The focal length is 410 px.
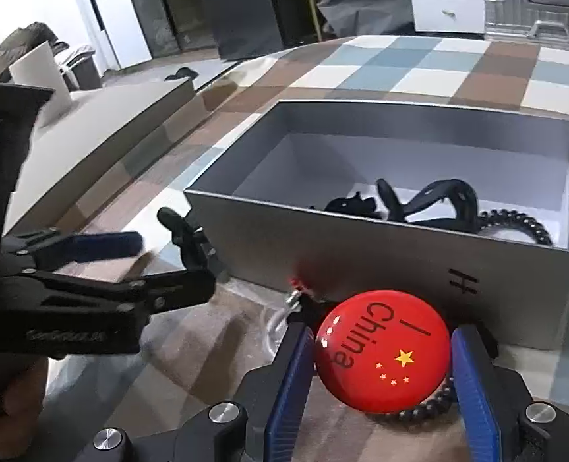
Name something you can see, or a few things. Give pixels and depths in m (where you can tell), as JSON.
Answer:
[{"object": "red badge", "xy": [382, 352], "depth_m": 0.112}, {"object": "grey box", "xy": [373, 252], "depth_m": 0.159}, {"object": "coiled black hair tie", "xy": [511, 223]}]

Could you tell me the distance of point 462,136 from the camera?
0.662 ft

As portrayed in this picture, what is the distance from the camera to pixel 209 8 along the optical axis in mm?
2014

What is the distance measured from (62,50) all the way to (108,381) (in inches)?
81.37

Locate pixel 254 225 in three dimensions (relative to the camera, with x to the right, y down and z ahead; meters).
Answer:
(-0.014, -0.003, 0.190)

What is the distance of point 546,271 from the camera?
4.60 inches

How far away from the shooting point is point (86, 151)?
0.374 metres

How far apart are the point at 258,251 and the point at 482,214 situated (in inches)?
4.85

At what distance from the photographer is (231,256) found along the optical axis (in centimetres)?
22.5

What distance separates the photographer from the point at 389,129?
229mm

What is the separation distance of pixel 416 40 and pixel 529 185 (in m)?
0.359

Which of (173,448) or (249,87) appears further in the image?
(249,87)

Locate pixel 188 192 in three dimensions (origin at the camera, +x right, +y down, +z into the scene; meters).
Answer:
(-0.050, -0.019, 0.205)

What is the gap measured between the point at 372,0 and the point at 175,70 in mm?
1330

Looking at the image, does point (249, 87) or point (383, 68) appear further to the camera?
point (249, 87)

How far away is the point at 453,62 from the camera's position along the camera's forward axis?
39.0cm

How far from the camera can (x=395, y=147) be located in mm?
234

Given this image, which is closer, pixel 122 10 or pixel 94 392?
pixel 94 392
